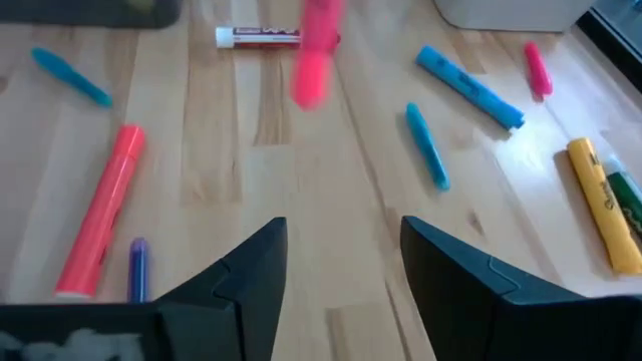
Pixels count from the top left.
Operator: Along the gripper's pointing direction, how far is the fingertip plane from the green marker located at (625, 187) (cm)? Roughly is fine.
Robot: 15
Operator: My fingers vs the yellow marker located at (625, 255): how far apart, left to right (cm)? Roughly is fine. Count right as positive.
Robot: +21
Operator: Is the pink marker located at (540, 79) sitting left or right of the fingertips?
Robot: right
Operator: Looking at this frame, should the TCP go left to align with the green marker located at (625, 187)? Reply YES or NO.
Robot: NO
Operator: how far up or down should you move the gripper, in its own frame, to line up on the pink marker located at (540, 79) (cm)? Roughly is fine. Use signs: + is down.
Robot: -3
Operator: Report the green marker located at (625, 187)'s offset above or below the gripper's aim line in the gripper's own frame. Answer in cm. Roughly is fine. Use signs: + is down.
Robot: +5
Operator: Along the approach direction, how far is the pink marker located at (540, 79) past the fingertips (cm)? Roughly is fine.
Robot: 26
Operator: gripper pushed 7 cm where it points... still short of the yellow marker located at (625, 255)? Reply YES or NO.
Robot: YES
